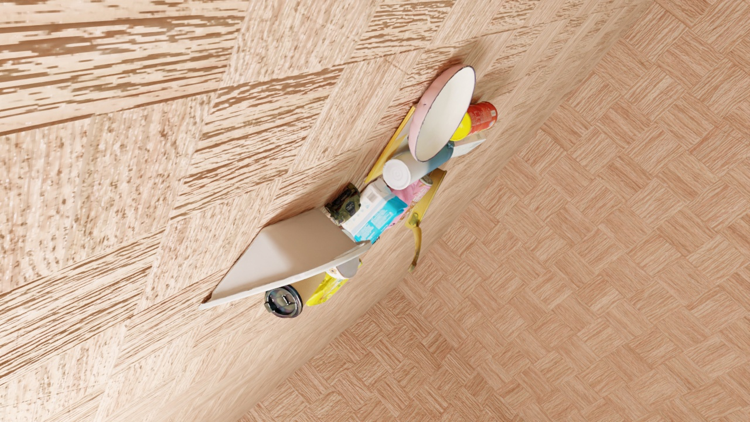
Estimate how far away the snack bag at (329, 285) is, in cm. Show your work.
Opposite edges: (305, 305), (339, 271)
Real size parallel to the image plane ≈ 12.3 cm
Size in pixels = sqrt((339 - 305)^2 + (305 - 271)^2) = 48 px
Focal length ≈ 540 px
Depth = focal length * real size / size in pixels = 540 * 12.3 / 48 = 138.4 cm
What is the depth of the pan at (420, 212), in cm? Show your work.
Opposite edges: (440, 169), (408, 269)
Real size parallel to the image plane ≈ 28.9 cm
Size in pixels = sqrt((440 - 408)^2 + (269 - 169)^2) = 105 px
Depth = focal length * real size / size in pixels = 540 * 28.9 / 105 = 148.6 cm
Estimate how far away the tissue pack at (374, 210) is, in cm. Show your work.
Opposite edges: (392, 191), (350, 235)
Real size parallel to the image plane ≈ 13.1 cm
Size in pixels = sqrt((392 - 350)^2 + (235 - 191)^2) = 61 px
Depth = focal length * real size / size in pixels = 540 * 13.1 / 61 = 116.0 cm
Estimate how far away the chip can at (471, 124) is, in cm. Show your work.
Opposite edges: (450, 138), (497, 118)
Real size parallel to the image plane ≈ 11.5 cm
Size in pixels = sqrt((497 - 450)^2 + (138 - 118)^2) = 51 px
Depth = focal length * real size / size in pixels = 540 * 11.5 / 51 = 121.8 cm
